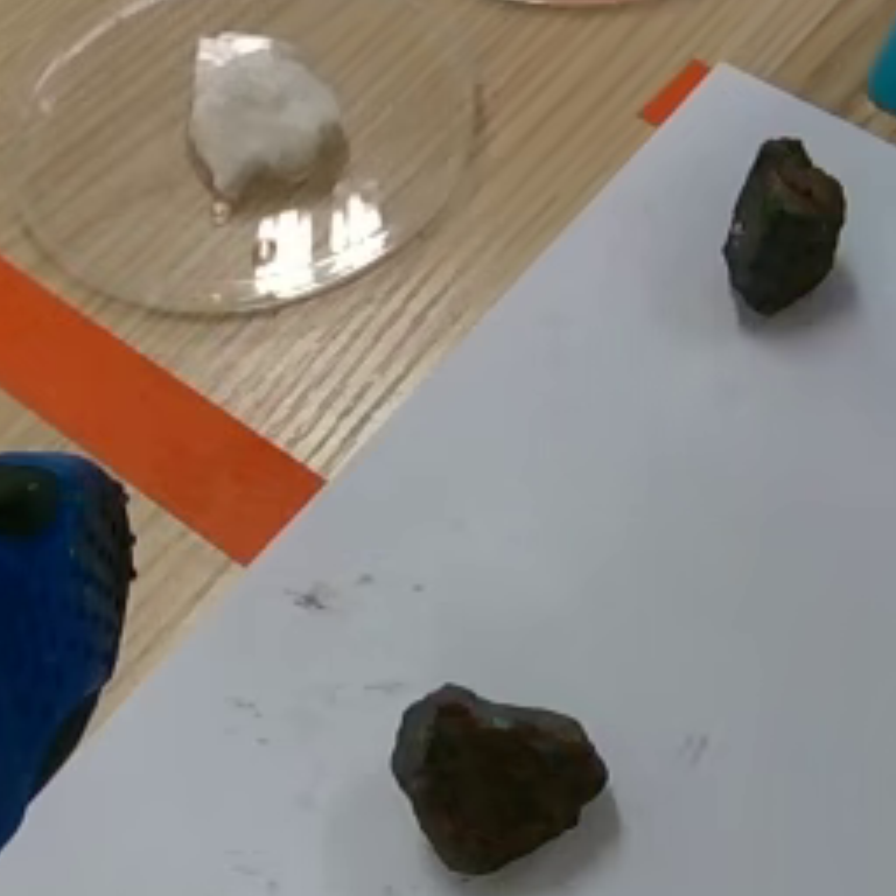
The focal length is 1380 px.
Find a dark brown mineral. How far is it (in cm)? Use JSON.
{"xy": [498, 775], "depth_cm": 18.2}
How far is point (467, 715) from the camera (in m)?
0.182
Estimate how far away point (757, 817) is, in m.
0.195
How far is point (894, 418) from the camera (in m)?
0.227
